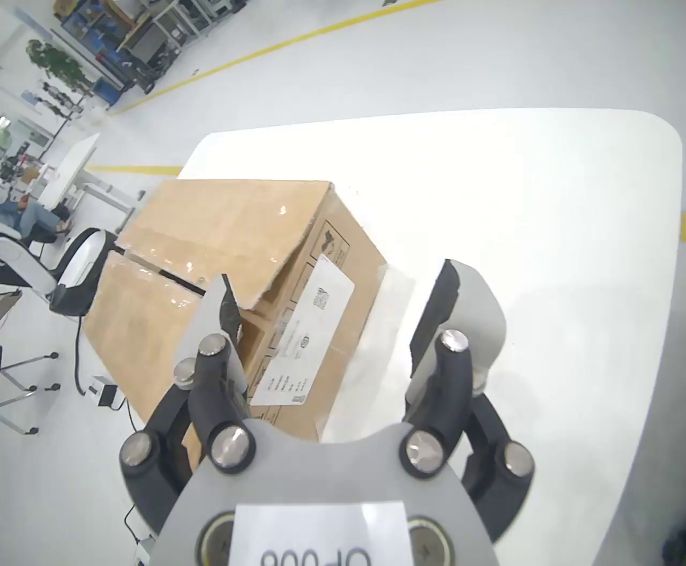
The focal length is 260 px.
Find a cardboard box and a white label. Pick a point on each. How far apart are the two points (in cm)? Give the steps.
Cardboard box: at (265, 235), depth: about 21.6 cm
White label: at (289, 376), depth: about 21.7 cm
Offset across the image: about 12.1 cm
Depth offset = 21.7 - 21.6 = 0.1 cm
Distance = sqrt(offset across the image^2 + depth offset^2) = sqrt(12.1^2 + 0.1^2) = 12.1 cm
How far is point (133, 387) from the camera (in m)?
0.231
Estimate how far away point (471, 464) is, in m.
0.079
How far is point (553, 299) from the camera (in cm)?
23.8
